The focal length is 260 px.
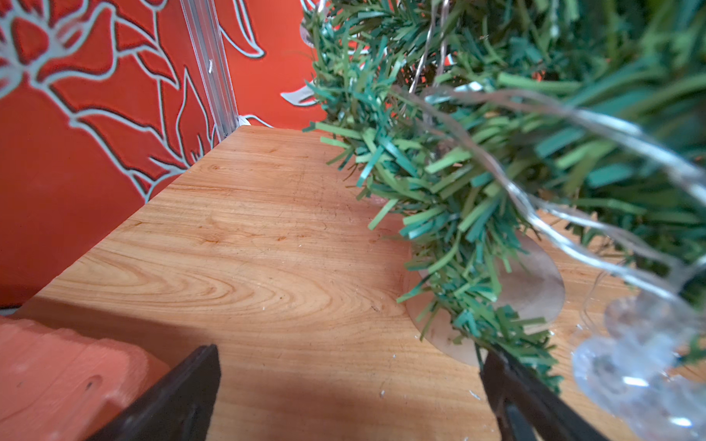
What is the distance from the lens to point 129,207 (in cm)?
33.5

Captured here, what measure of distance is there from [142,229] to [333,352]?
241 mm

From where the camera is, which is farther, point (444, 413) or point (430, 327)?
point (430, 327)

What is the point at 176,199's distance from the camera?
1.039ft

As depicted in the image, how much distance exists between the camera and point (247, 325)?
201 millimetres

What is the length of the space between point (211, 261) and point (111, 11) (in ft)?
0.96

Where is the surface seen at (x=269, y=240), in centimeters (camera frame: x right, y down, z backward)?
(-8.6, 1.9, -26.9)

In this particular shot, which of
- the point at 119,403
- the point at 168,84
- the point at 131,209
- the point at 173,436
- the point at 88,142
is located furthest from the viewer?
the point at 168,84

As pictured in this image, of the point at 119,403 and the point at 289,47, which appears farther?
the point at 289,47

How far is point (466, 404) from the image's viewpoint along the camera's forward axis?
6.59 inches

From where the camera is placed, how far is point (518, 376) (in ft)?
0.24

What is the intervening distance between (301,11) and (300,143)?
7.05 inches

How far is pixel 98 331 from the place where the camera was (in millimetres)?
194

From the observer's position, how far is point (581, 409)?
0.17 metres

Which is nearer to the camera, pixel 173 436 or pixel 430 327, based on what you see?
pixel 173 436

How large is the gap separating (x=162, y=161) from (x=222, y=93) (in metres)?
0.15

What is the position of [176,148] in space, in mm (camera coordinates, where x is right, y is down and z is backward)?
(-276, -106, -401)

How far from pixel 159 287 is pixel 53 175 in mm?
162

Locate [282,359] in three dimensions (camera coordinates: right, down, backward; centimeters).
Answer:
(-4.9, 9.1, -18.4)

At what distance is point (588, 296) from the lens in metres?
0.23

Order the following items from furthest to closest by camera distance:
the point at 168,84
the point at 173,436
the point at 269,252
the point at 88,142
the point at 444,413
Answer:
the point at 168,84, the point at 88,142, the point at 269,252, the point at 444,413, the point at 173,436

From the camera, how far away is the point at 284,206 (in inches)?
12.31
